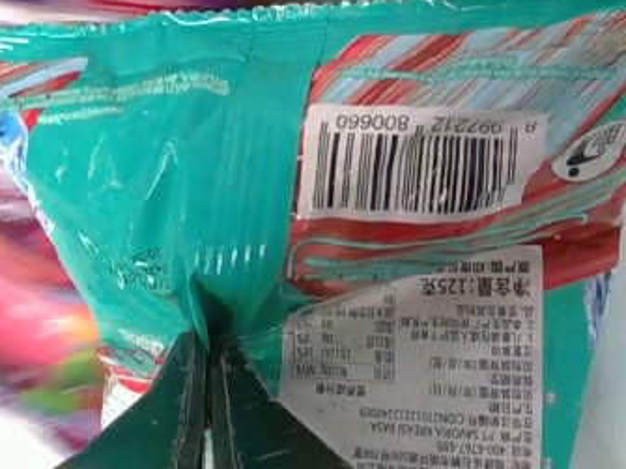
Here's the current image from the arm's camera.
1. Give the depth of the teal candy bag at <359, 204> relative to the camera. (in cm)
12.2 cm
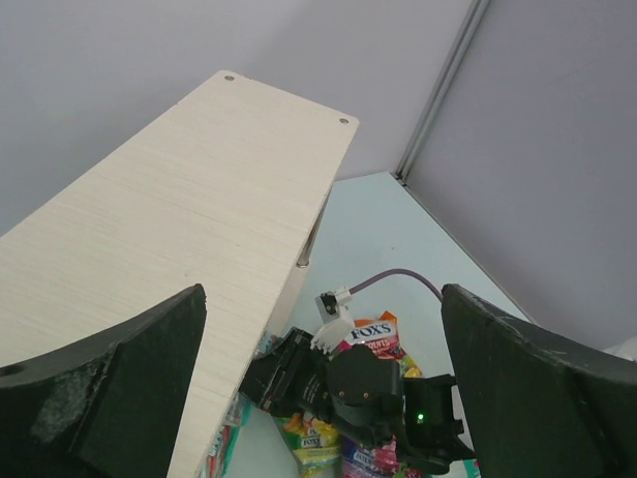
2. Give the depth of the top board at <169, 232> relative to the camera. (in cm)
32.4 cm
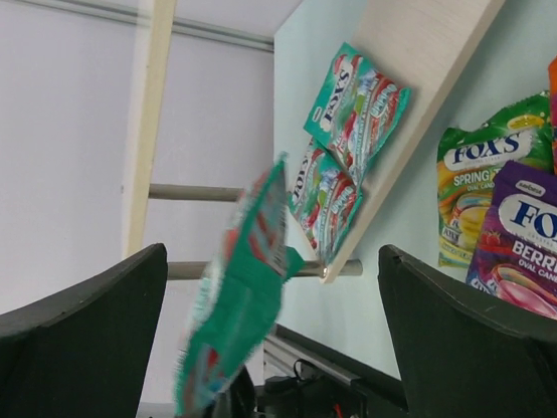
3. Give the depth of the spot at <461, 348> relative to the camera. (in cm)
8.3 cm
